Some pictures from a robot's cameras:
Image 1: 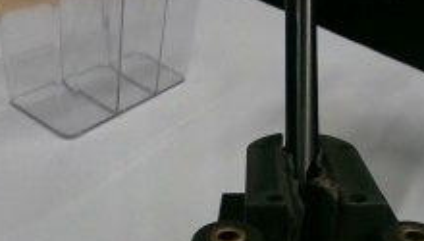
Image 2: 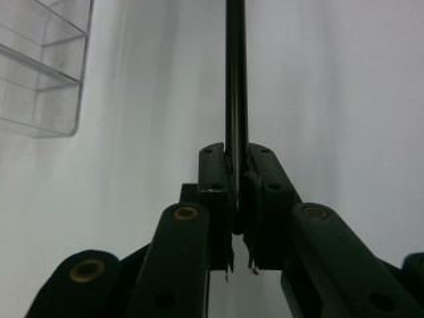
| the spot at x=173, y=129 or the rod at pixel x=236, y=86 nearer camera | The rod at pixel x=236, y=86. |
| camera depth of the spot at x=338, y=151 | 14.5 centimetres. |
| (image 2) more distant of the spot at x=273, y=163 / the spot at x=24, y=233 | The spot at x=24, y=233. |
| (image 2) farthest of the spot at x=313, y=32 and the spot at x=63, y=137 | The spot at x=63, y=137. |
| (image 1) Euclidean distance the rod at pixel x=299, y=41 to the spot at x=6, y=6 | 21.0 centimetres. |
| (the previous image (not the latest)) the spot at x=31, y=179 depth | 24.6 centimetres. |
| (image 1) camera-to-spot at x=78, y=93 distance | 26.9 centimetres. |
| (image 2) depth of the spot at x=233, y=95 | 9.6 centimetres. |
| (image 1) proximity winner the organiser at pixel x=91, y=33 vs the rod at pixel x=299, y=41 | The rod. |
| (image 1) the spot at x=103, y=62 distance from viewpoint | 27.3 centimetres. |
